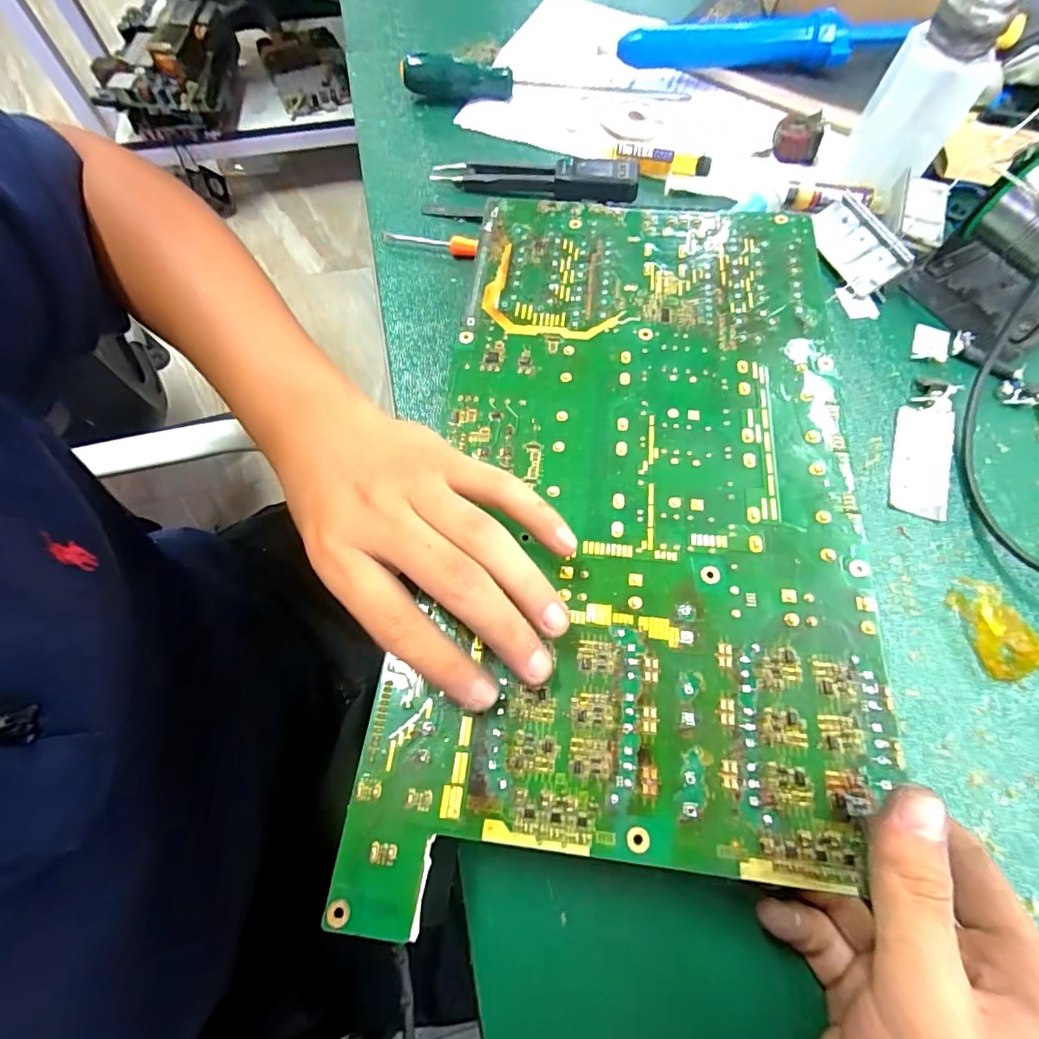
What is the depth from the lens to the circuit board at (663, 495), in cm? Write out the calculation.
Edge pixels: (612, 210), (612, 862)
Real size across the line of sight ≈ 30.4 cm
Apparent size = 862 - 210 = 652 px
Focal length ≈ 500 px
Distance = focal length × real size / apparent size = 500 × 30.4 / 652 = 23.3 cm
